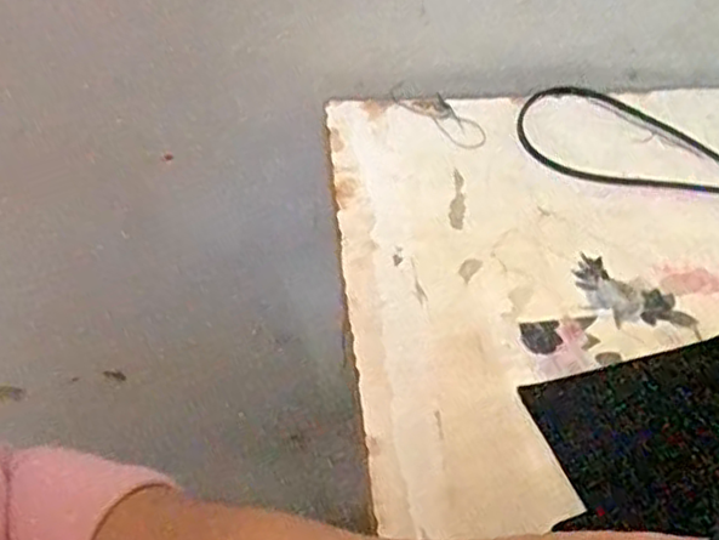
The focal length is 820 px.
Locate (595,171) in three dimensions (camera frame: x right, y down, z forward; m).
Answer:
(0.135, -0.056, 0.468)

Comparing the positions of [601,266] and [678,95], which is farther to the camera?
[678,95]

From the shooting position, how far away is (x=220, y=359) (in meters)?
0.682

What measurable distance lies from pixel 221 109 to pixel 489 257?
0.652ft

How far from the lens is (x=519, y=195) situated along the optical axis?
1.491ft

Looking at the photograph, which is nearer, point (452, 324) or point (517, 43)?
point (452, 324)

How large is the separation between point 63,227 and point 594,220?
33.5 cm

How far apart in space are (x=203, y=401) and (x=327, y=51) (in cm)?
35.0

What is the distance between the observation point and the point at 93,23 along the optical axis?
0.433 m

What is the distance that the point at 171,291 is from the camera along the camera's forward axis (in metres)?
0.613

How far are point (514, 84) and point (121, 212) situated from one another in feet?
0.867

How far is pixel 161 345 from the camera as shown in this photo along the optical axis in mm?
655

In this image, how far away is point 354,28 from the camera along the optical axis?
469mm

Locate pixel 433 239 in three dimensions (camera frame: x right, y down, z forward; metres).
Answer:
(0.039, -0.016, 0.434)

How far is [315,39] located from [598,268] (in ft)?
0.678

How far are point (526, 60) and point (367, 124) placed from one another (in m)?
0.105

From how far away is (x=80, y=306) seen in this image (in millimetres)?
606

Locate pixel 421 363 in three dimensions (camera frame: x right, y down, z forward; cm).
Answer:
(2.9, 4.4, 39.2)

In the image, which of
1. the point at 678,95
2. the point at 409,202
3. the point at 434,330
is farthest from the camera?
the point at 678,95

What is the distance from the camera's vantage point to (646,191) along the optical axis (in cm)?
46.0

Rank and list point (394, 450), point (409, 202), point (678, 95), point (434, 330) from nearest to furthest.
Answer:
point (394, 450) < point (434, 330) < point (409, 202) < point (678, 95)

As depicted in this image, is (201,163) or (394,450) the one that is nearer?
(394,450)

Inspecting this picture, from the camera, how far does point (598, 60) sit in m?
0.496
